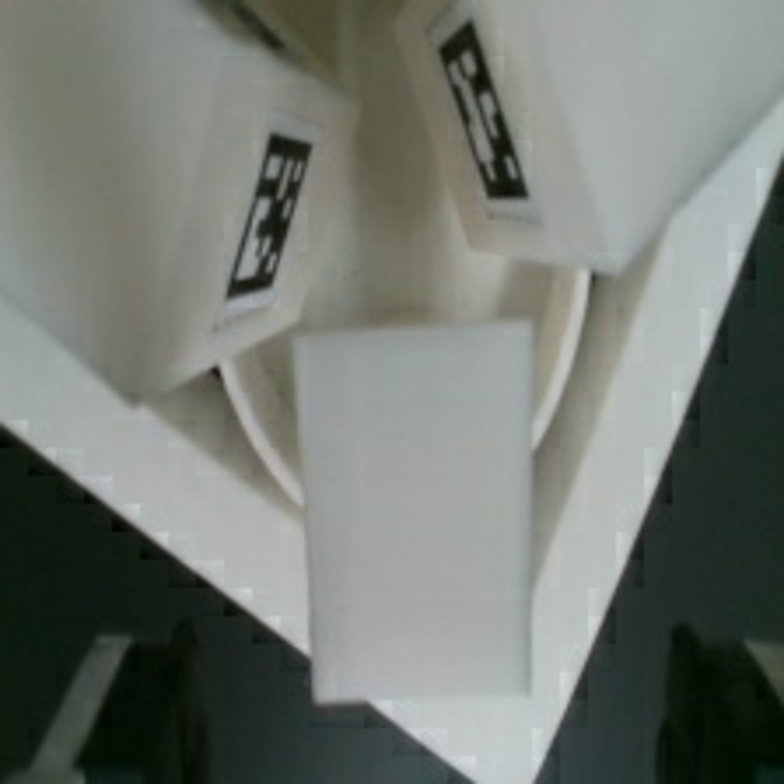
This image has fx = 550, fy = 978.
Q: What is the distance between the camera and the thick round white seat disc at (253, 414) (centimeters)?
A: 14.4 cm.
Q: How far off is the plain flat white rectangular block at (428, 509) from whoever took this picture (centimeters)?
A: 8.3 cm.
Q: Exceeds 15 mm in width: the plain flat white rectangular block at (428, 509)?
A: Yes.
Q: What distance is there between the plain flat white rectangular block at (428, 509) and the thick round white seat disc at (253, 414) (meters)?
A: 0.074 m.
